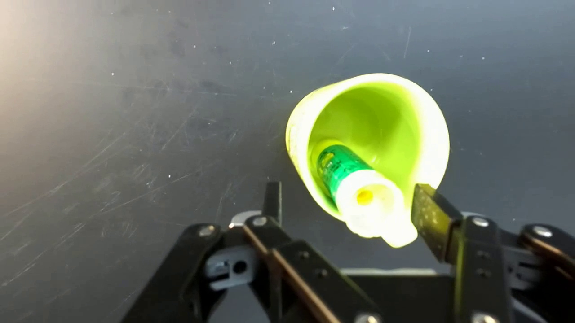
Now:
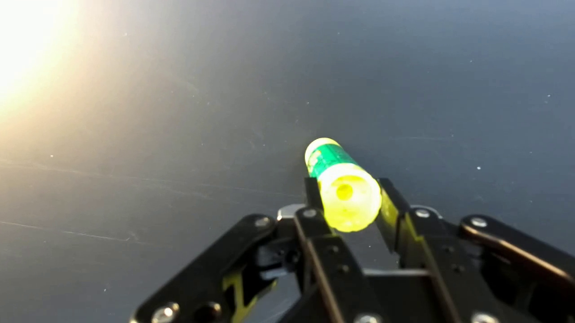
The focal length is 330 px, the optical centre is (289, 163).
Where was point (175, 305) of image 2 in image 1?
on the gripper
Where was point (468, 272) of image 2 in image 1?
on the gripper
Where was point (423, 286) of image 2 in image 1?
on the gripper
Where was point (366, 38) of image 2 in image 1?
out of view
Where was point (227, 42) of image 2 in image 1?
out of view
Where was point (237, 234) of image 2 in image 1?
on the gripper
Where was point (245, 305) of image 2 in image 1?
on the gripper
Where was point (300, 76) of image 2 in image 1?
out of view
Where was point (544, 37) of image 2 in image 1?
out of view
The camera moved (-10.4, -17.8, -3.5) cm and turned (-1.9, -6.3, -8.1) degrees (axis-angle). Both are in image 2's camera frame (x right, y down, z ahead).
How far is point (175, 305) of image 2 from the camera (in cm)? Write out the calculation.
Match in image 1: it moves with the camera, so can't triangulate
Depth ≈ 8.2 cm
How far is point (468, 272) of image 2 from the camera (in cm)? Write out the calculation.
Match in image 1: it moves with the camera, so can't triangulate
Depth ≈ 8.8 cm
